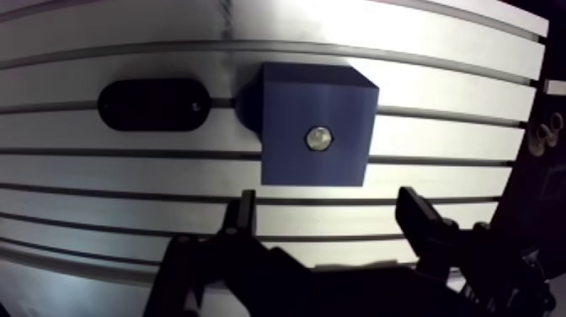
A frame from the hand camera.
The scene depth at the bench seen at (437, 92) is 27 centimeters.
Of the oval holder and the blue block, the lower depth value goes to the blue block.
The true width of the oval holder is 4 centimeters.
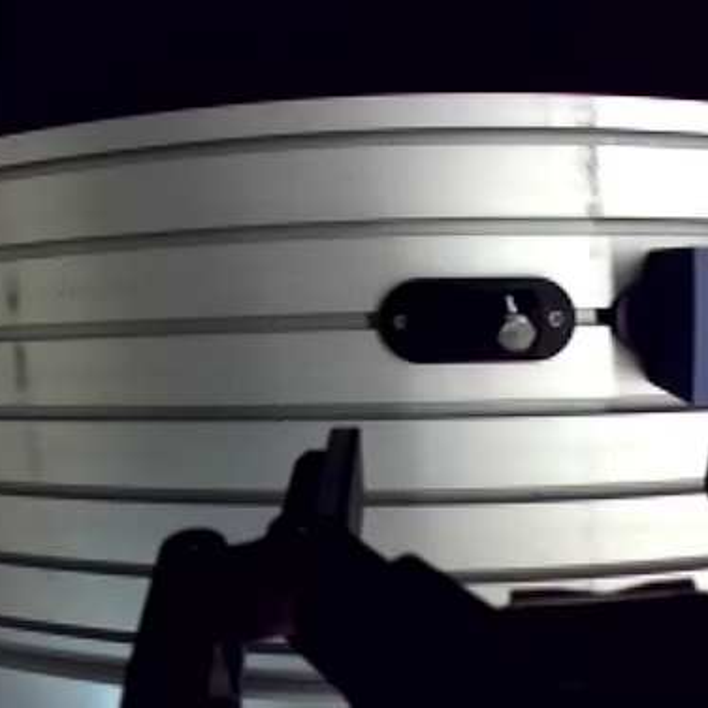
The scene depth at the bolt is 34 centimeters.
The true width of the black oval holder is 4 centimeters.
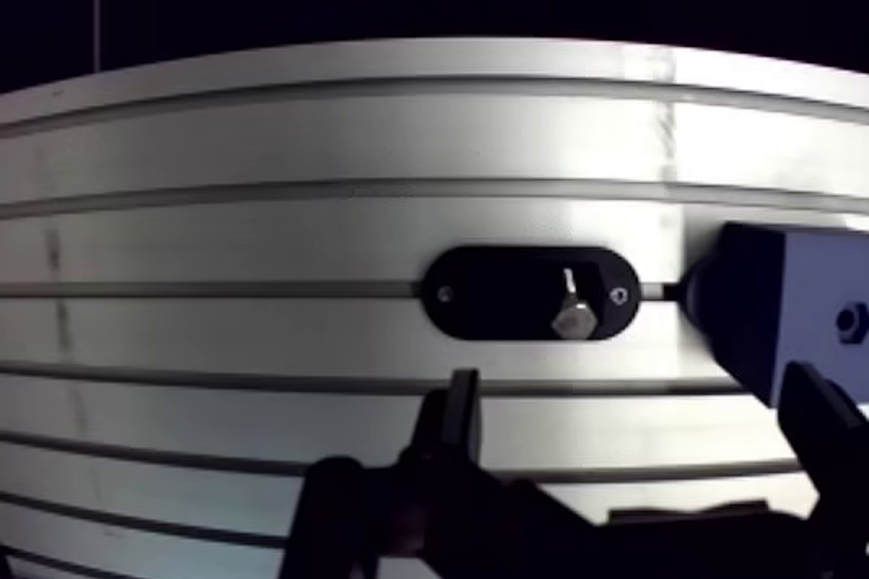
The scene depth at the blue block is 24 centimeters.
